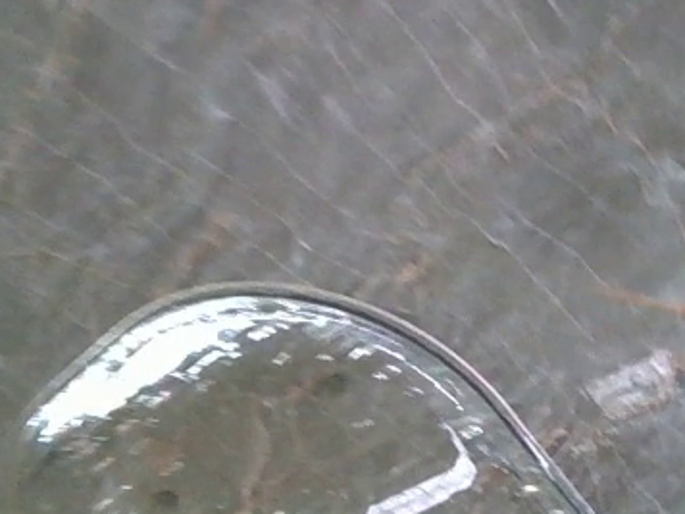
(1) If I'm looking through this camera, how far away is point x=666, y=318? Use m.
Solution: Looks like 0.143 meters.
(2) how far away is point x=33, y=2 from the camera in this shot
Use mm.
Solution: Depth: 170 millimeters.
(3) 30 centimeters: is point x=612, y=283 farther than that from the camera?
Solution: no
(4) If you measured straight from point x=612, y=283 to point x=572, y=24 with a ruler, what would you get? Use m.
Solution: I'd say 0.051 meters.
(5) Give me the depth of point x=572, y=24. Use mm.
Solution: It's 133 millimeters away.
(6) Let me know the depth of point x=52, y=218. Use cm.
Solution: About 18.7 centimeters from the camera.
